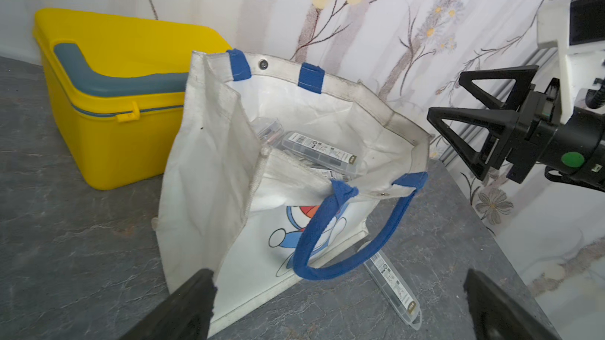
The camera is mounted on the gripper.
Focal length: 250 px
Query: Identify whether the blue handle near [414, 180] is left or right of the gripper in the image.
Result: Right
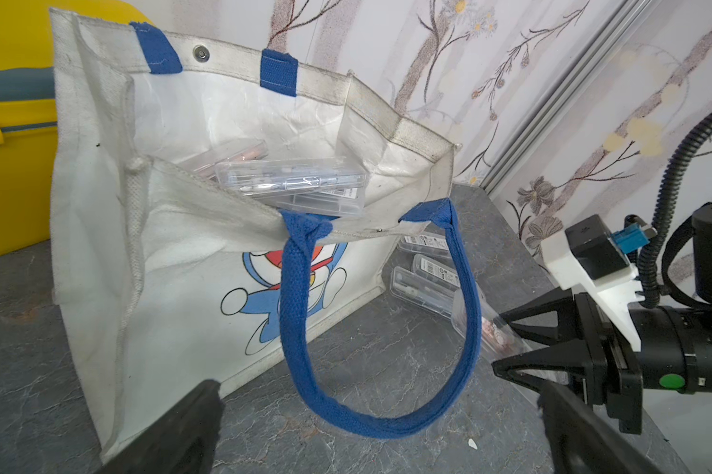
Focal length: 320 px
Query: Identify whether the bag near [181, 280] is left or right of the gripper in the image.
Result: Left
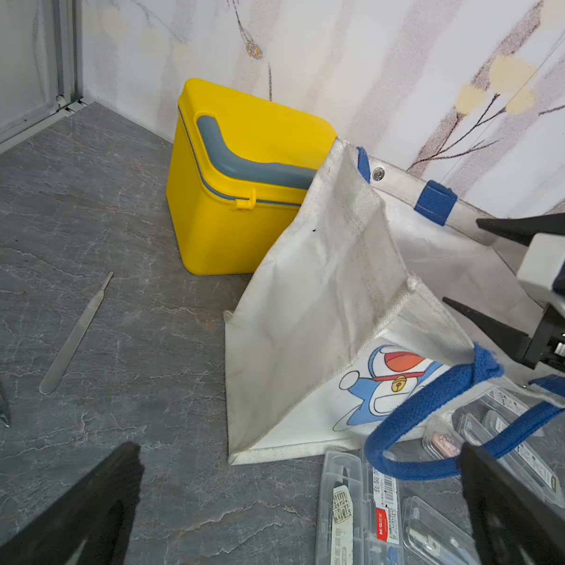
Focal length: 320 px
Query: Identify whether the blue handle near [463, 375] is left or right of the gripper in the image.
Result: Right
